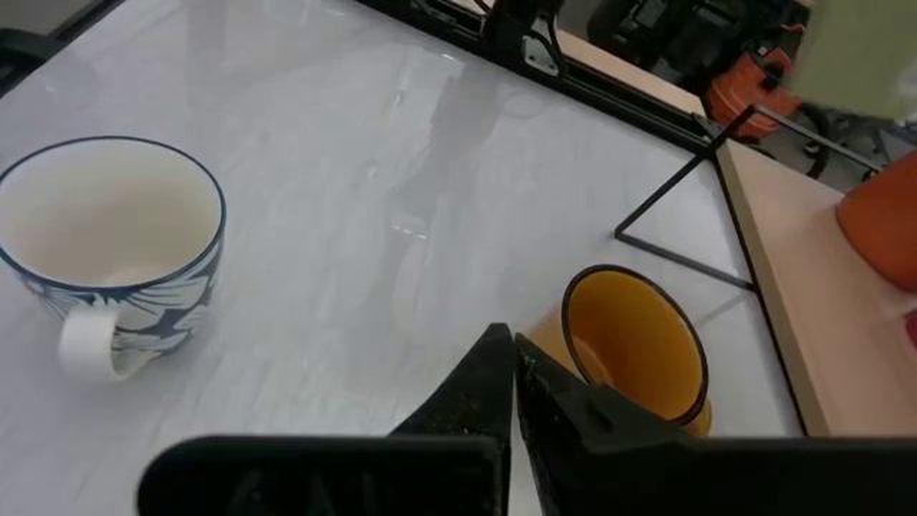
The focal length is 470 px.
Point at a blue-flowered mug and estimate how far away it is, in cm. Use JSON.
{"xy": [106, 235], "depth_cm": 24.7}
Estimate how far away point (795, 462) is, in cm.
3.5
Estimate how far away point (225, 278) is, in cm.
31.5
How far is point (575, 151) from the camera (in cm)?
56.0
